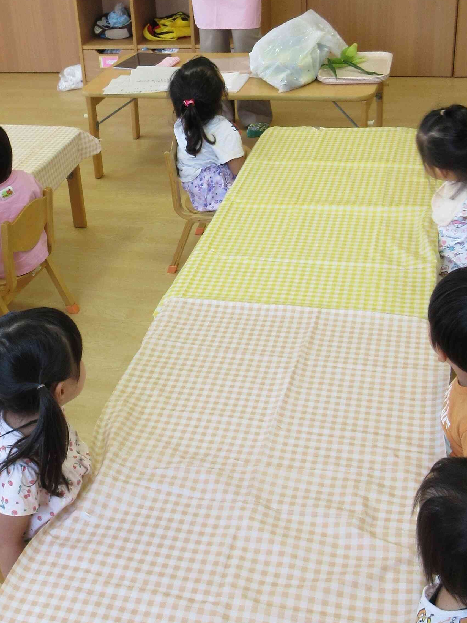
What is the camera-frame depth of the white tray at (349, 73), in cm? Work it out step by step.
Edges: (318, 70), (390, 70)
True span across the view ~ 30.4 cm
Apparent span = 390 - 318 = 72 px
Focal length ~ 820 px
Depth = focal length * true span / apparent span = 820 * 30.4 / 72 = 346.2 cm
